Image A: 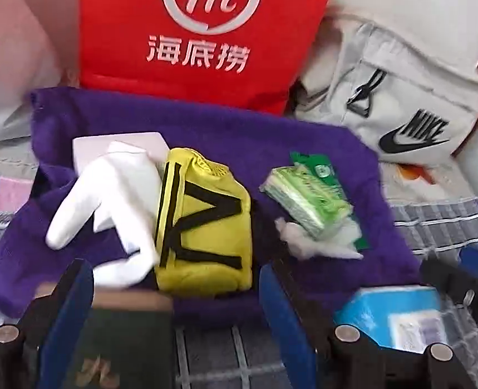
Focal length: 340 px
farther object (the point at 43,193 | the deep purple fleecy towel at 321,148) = The deep purple fleecy towel at 321,148.
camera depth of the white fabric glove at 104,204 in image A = 21cm.
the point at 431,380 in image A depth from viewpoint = 6cm.
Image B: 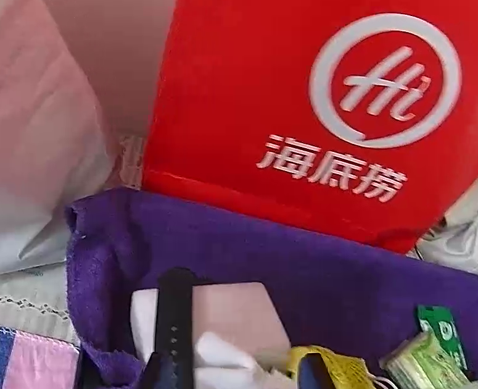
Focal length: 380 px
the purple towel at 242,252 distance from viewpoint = 25cm.
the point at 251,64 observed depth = 18cm.
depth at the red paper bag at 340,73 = 18cm.
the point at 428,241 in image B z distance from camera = 34cm.
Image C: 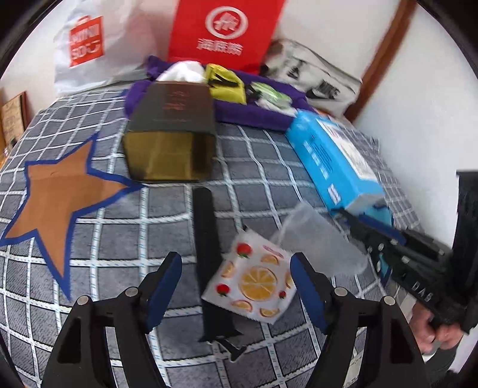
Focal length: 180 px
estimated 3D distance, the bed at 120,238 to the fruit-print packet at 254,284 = 11cm.
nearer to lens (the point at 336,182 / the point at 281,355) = The point at 281,355.
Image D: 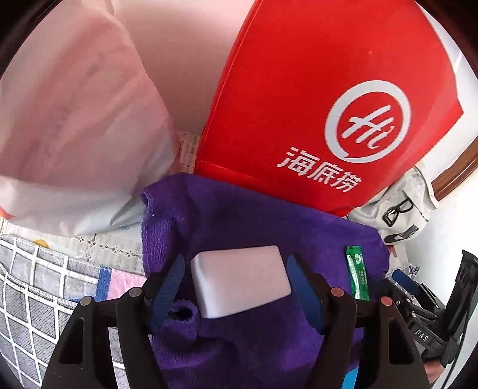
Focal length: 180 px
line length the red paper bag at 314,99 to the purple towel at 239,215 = 13cm.
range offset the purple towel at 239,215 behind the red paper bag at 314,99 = 9cm.
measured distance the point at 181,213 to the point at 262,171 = 8cm.
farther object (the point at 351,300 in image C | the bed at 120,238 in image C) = The bed at 120,238 in image C.
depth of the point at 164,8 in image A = 26cm.
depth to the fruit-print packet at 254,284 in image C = 13cm.
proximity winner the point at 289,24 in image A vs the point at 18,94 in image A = The point at 18,94 in image A.
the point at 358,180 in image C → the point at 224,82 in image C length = 25cm.
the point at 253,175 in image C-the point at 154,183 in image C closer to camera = The point at 154,183 in image C.
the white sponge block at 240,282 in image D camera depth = 13cm.
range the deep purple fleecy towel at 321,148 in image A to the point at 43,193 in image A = 30cm.
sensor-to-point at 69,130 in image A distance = 28cm.
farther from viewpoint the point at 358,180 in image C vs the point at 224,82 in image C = The point at 224,82 in image C.
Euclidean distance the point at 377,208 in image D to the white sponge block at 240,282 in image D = 26cm.
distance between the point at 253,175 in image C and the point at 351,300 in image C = 17cm.
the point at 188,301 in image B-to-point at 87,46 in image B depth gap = 8cm.
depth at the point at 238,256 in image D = 14cm.
